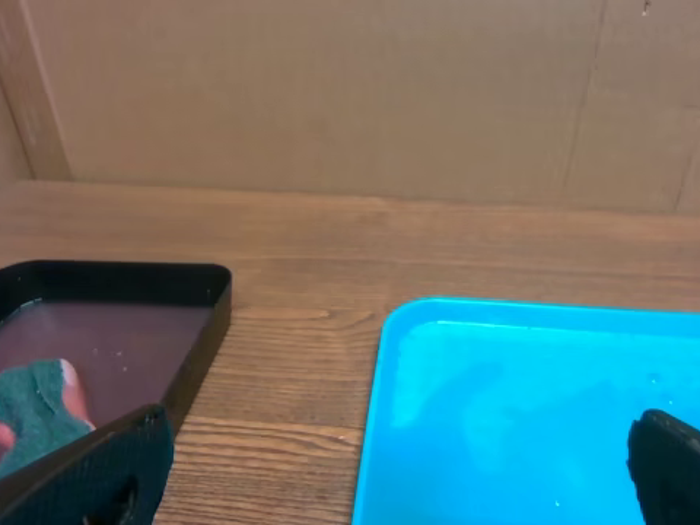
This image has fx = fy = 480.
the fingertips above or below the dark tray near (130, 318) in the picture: Below.
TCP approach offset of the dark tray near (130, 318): 0.250 m.
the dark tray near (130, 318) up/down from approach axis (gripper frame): Down 0.135 m.
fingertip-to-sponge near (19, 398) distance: 0.286 m.
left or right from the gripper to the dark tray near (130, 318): Left.
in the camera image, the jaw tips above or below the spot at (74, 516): Above.
